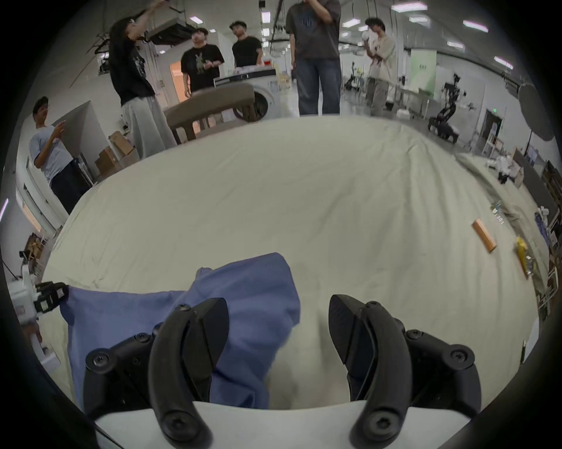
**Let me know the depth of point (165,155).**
0.515 meters

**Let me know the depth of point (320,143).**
0.373 meters

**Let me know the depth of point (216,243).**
0.215 meters

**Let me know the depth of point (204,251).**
0.209 meters

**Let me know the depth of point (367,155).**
0.324 meters

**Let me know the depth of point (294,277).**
0.175 meters

